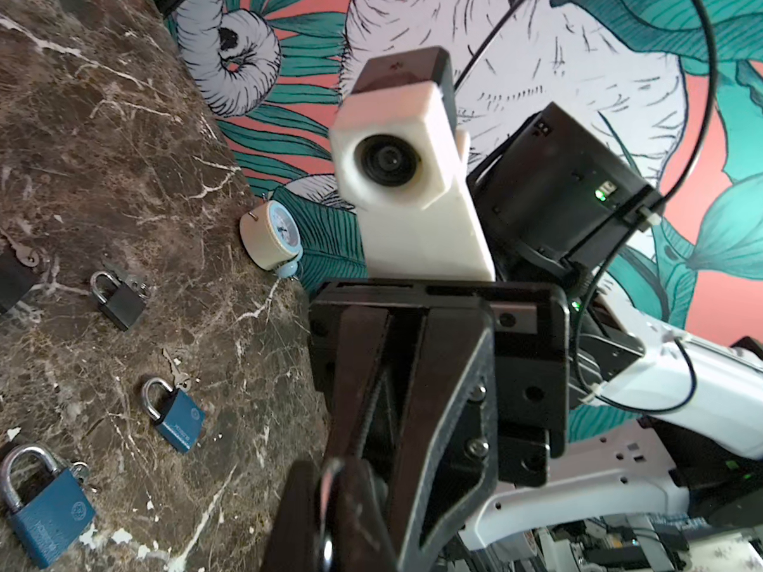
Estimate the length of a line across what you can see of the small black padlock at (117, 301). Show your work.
Real span: about 4.8 cm
Edge pixels: (90, 283), (139, 316)
Span in pixels = sqrt((139 - 90)^2 + (316 - 283)^2) = 59 px
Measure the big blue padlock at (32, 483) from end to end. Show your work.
Real span: about 6.4 cm
Edge pixels: (12, 449), (69, 545)
Span in pixels = sqrt((69 - 12)^2 + (545 - 449)^2) = 112 px
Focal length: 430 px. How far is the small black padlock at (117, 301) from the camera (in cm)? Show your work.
Depth = focal length * real span / span in pixels = 430 * 4.8 / 59 = 35.0 cm
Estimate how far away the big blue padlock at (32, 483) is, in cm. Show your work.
Depth = focal length * real span / span in pixels = 430 * 6.4 / 112 = 24.6 cm
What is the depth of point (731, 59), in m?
0.547
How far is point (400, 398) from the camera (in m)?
0.156
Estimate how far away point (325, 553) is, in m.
0.072
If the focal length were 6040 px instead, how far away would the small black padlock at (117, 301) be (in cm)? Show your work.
Depth = focal length * real span / span in pixels = 6040 * 4.8 / 59 = 491.4 cm
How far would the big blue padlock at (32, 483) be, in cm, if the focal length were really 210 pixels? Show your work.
Depth = focal length * real span / span in pixels = 210 * 6.4 / 112 = 12.0 cm
